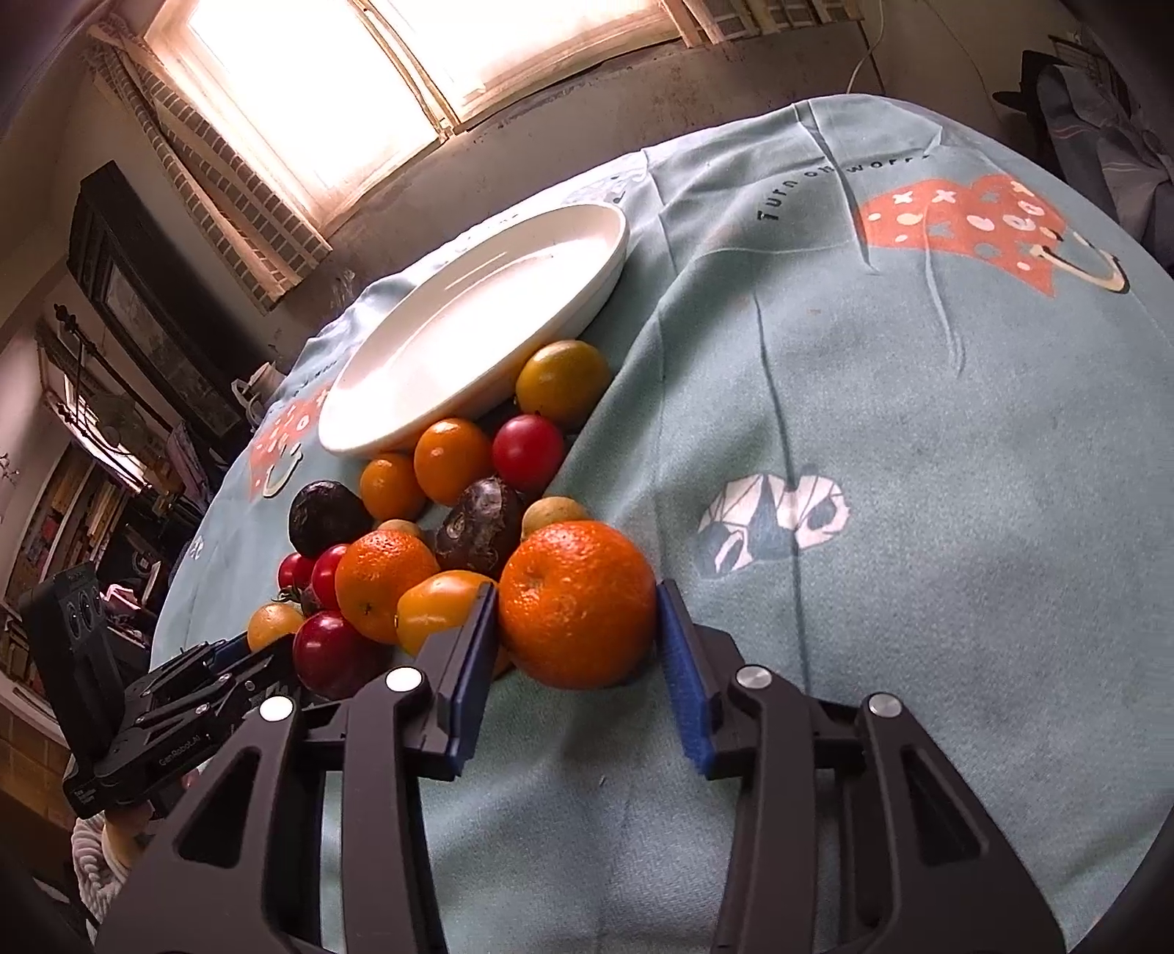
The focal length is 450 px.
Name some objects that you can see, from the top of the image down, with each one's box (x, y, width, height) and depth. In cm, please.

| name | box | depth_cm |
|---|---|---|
| white oval plate | [318, 203, 310, 253] | 30.9 |
| white mug | [231, 363, 54, 67] | 88.9 |
| red tomato | [492, 415, 73, 79] | 17.4 |
| dark avocado | [434, 477, 90, 103] | 15.9 |
| dark avocado | [288, 481, 85, 78] | 21.8 |
| red tomato | [310, 544, 37, 66] | 17.5 |
| red tomato | [277, 553, 38, 38] | 21.8 |
| red tomato | [293, 611, 94, 88] | 15.0 |

